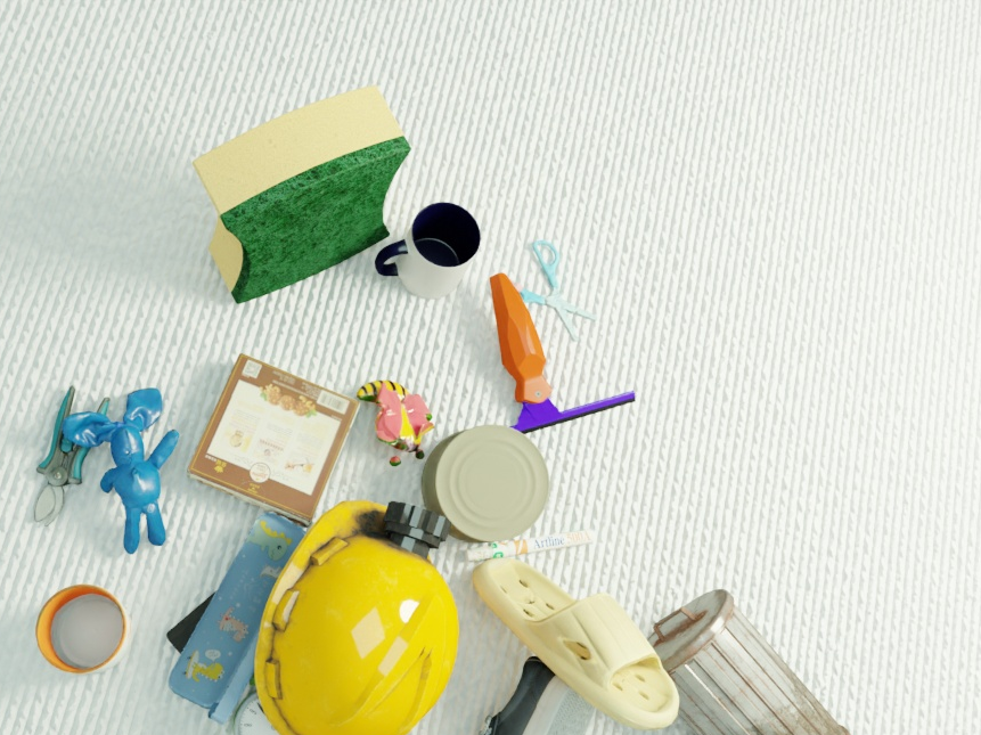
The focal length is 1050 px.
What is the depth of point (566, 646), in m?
1.015
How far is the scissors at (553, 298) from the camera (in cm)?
124.9
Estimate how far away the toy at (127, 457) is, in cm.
108.5
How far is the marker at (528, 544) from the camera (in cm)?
115.9
